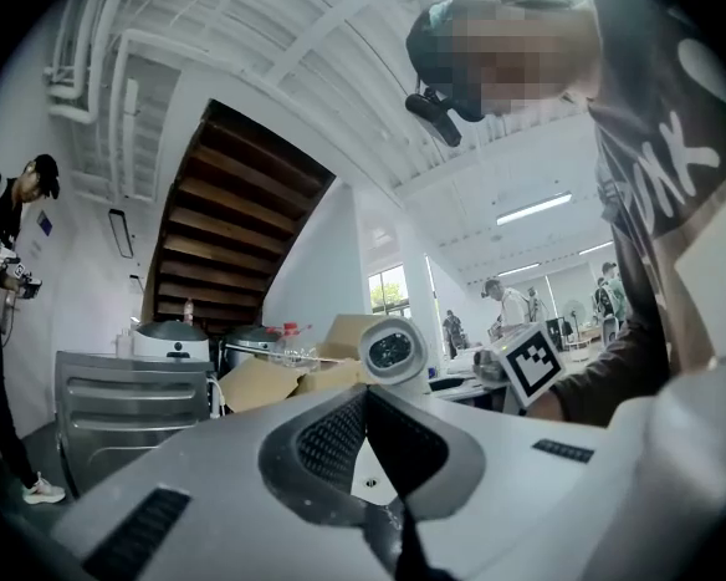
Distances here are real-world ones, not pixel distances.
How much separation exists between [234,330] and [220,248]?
35.56 inches

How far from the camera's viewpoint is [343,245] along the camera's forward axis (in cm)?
165.9

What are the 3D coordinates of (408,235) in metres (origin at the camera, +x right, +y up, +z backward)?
(0.574, 0.697, -2.297)

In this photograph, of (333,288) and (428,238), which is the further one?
(428,238)

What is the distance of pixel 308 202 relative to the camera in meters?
1.867

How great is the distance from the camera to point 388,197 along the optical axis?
1.915 m

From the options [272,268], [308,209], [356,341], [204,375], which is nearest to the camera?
[204,375]

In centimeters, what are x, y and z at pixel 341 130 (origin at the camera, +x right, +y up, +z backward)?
(-18.7, 139.7, -134.2)

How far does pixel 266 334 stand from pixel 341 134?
73.32 inches

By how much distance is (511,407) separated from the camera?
14.8cm

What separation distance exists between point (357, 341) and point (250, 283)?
158.0cm

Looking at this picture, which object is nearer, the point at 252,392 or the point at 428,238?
the point at 252,392

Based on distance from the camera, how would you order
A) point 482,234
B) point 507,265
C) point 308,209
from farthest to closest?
point 507,265
point 482,234
point 308,209

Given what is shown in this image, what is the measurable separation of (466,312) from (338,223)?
505.9 cm

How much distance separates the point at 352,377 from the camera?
0.779 metres

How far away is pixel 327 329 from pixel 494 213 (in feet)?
9.845

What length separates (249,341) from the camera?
138.4 centimetres

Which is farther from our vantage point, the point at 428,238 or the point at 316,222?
the point at 428,238

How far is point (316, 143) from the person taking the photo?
1262 mm

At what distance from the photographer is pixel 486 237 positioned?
3.243 meters

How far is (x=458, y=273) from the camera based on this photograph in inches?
182.11

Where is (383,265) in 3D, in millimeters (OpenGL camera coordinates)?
(437, 533, -3960)

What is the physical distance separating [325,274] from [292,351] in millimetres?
1039
